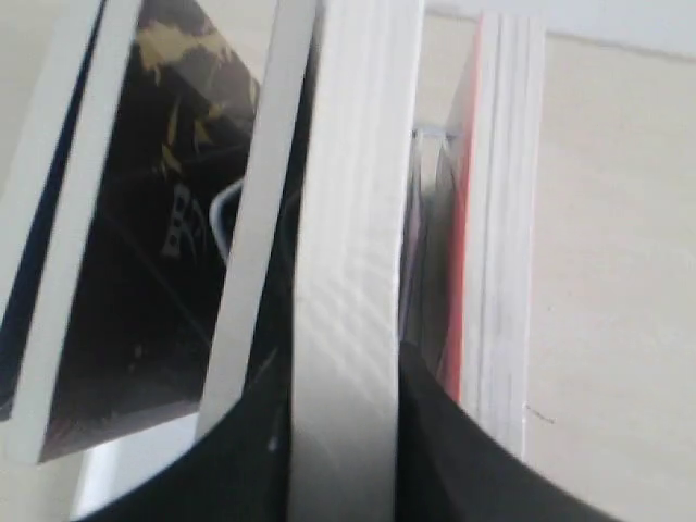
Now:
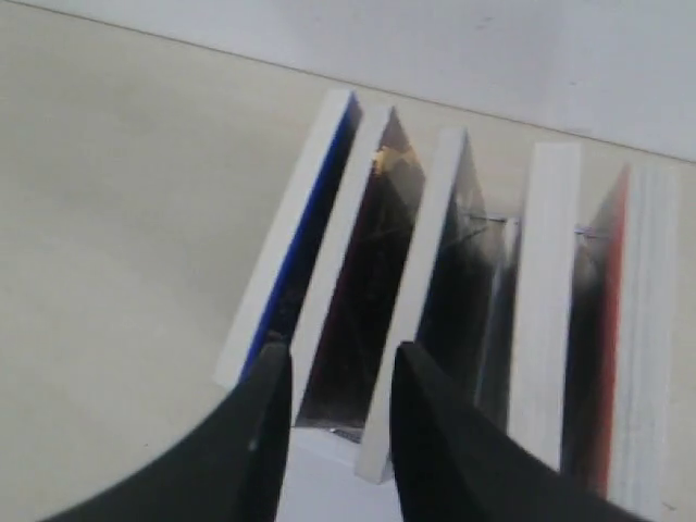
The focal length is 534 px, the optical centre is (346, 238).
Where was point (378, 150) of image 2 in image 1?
[142, 27]
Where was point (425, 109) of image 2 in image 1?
out of view
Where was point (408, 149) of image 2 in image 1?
[209, 31]
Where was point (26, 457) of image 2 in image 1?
out of view
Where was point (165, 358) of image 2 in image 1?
out of view
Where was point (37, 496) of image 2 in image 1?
out of view
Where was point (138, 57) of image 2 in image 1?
out of view
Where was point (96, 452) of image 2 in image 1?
out of view
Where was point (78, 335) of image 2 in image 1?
out of view
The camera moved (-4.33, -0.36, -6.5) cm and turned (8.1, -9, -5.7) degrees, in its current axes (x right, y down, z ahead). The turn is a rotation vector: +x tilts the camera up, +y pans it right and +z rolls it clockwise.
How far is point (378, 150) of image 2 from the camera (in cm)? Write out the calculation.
Match in image 1: (142, 27)
Lens distortion: small
With the camera's turn undone = (142, 27) rotated by (-8.1, 9, 5.7) degrees = (256, 104)
Shift in x = 256 - 378 = -122 px
Pixels from centre = 256 - 346 = -90 px
Depth = (focal length * move right - pixels from centre * move ahead) / shift = (534 * (-4.33) - (-90) * (-6.5)) / (-122) = (-2312.22 - 585) / (-122) = -2897.22 / (-122) = 23.7 cm
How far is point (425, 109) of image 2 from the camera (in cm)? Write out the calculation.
Match in image 1: out of view, so can't triangulate
Depth by eye: about 46.8 cm
